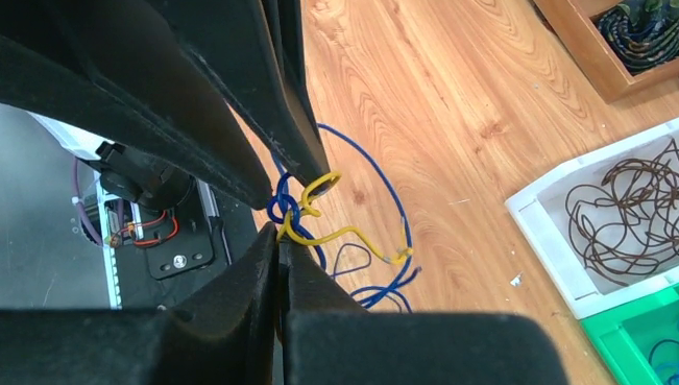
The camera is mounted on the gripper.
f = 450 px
Depth of point (257, 308) from the viewer? (in millimetres) Approximately 79 millimetres.
Straight-line distance, point (66, 127) to point (676, 331)? (in millimetres) Approximately 545 millimetres.
Taking depth into account, what's the distance between point (99, 62) and point (355, 58)? (in millimetres) Approximately 509 millimetres.
So how far away from us is point (99, 62) in this picture? (in millimetres) Approximately 77 millimetres.
In this image, which is closer: point (401, 273) or point (227, 316)? Point (227, 316).
is point (66, 127) further away than 560 millimetres from cam
Yes or no? No.
How far off is point (676, 331) from whoever took this picture? (in millimetres) Approximately 426 millimetres.
How far back from the lens is point (355, 58)? (in millimetres) Approximately 562 millimetres.
